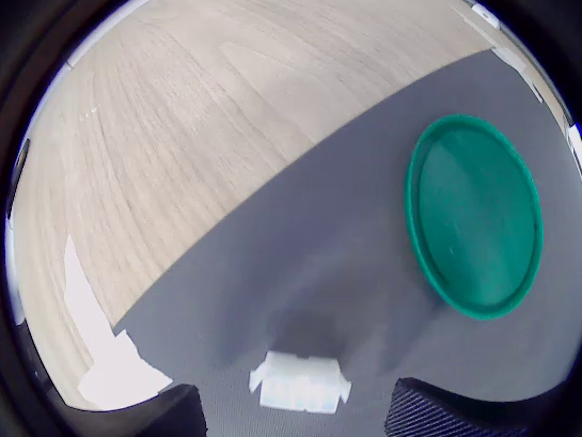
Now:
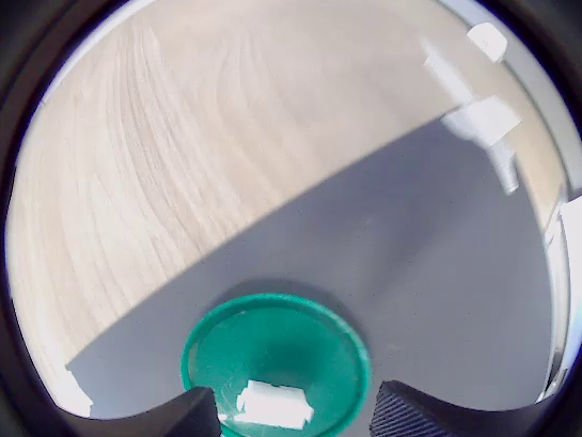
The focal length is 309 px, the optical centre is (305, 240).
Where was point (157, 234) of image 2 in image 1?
[340, 78]
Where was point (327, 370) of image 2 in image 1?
[511, 199]
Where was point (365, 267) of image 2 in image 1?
[500, 120]
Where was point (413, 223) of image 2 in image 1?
[509, 101]
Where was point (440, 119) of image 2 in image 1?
[490, 50]
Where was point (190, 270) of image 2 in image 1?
[387, 105]
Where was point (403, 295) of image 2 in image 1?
[524, 145]
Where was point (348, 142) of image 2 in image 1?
[455, 48]
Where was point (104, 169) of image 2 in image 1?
[240, 41]
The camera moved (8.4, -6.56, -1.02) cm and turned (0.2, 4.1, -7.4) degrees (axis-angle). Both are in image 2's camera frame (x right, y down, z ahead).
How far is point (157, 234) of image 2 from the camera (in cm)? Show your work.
In image 1: (340, 78)
Lens distortion: too large to triangulate
Estimated depth: about 12.4 cm
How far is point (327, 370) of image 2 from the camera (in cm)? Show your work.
In image 1: (511, 199)
Lens distortion: too large to triangulate
Estimated depth: about 12.5 cm
